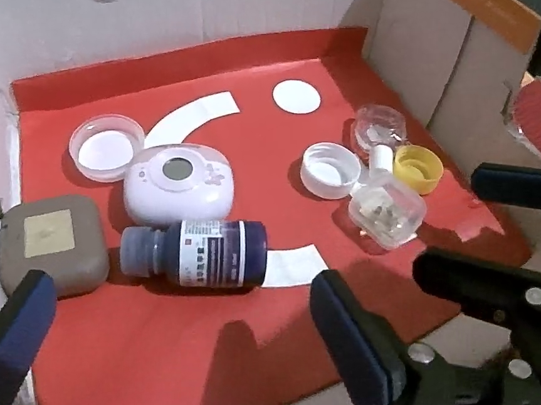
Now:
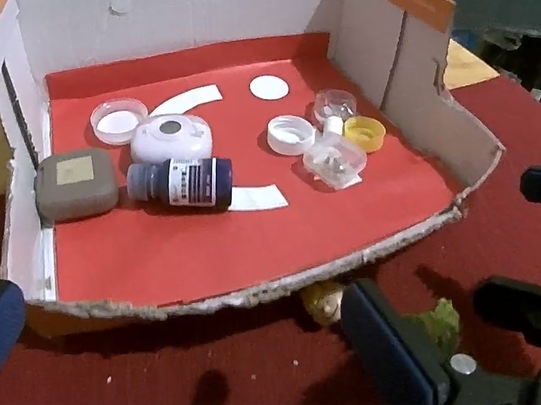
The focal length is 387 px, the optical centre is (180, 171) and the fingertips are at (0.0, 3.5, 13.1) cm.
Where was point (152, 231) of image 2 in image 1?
[155, 321]
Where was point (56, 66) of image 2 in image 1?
[24, 70]
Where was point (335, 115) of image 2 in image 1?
[383, 143]
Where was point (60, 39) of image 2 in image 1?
[29, 34]
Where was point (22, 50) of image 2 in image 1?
out of view
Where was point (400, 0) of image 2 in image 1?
[467, 2]
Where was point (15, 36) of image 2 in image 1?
out of view
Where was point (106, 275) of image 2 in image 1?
[93, 388]
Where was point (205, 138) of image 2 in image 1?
[225, 184]
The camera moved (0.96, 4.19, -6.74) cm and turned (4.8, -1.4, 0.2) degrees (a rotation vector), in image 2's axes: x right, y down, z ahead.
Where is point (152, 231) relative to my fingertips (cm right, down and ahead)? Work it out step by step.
Match in image 1: (155, 321)
Lens distortion: small
With the camera's turn undone = (155, 321) rotated by (-4.8, 1.4, -0.2) degrees = (164, 359)
Parallax in y = 359 − 231 = 128 px
Pixels from centre = 359 − 171 = 188 px
Depth = (focal length × move down − pixels from centre × move ahead) ÷ parallax = (387 × 4.19 − 188 × (-6.74)) ÷ 128 = (1621.53 − (-1267.12)) ÷ 128 = 2888.65 ÷ 128 = 22.6 cm
Right of the camera = (x − centre x) × depth ÷ focal length = (152 − 180) × 22.6 ÷ 387 = -1.6 cm
Down from the camera = (y − centre y) × depth ÷ focal length = (231 − 171) × 22.6 ÷ 387 = 3.5 cm
Offset = (right, down, depth) − fingertips = (-1.6, 3.5, 22.6) − (0.0, 3.5, 13.1) = (-1.6, 0.0, 9.5) cm
Between the fingers? no
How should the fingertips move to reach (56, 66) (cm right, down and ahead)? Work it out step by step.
Match in image 1: (24, 70)
Lens distortion: large, but it has little effect on this depth
With the camera's turn undone = (24, 70) rotated by (-4.8, 1.4, -0.2) degrees = (37, 105)
Parallax in y = 105 − 66 = 39 px
Pixels from centre = 105 − 171 = -66 px
Depth = (focal length × move down − pixels from centre × move ahead) ÷ parallax = (387 × 4.19 − (-66) × (-6.74)) ÷ 39 = (1621.53 − 444.84) ÷ 39 = 1176.69 ÷ 39 = 30.2 cm
Right of the camera ≈ -10.4 cm
Down from the camera ≈ -8.8 cm
Offset = (right, down, depth) − fingertips = (-10.4, -8.8, 30.2) − (0.0, 3.5, 13.1) = (-10.4, -12.3, 17.1) cm
Between the fingers? no
